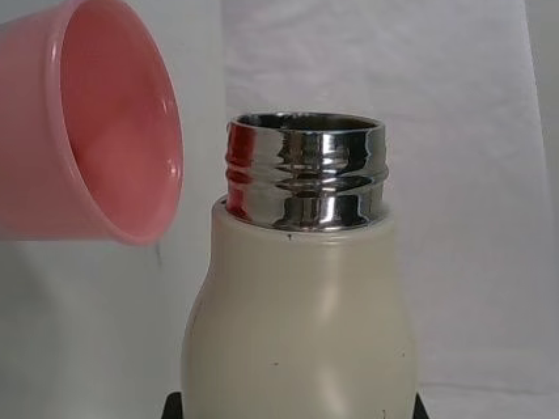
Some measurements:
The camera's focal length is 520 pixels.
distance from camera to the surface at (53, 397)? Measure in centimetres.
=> 22.0
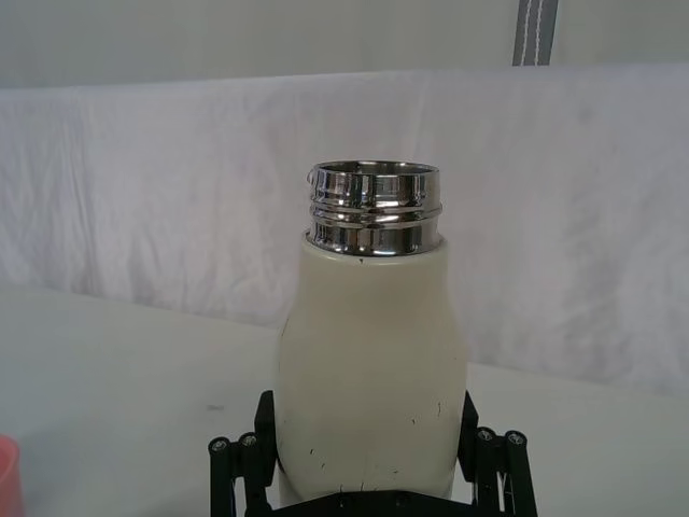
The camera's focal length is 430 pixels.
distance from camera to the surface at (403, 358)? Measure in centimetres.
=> 12.4
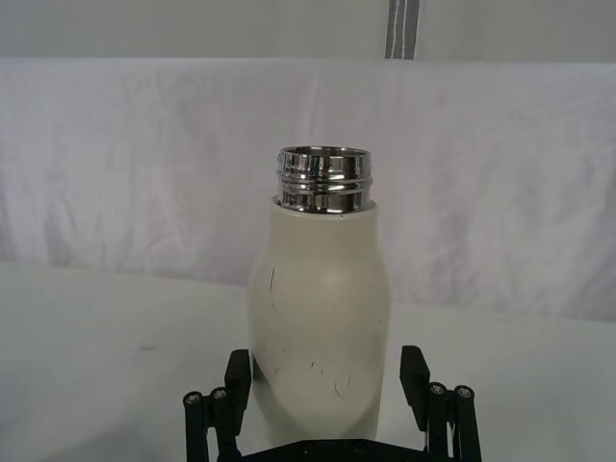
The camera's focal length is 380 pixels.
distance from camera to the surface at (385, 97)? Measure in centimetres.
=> 49.2
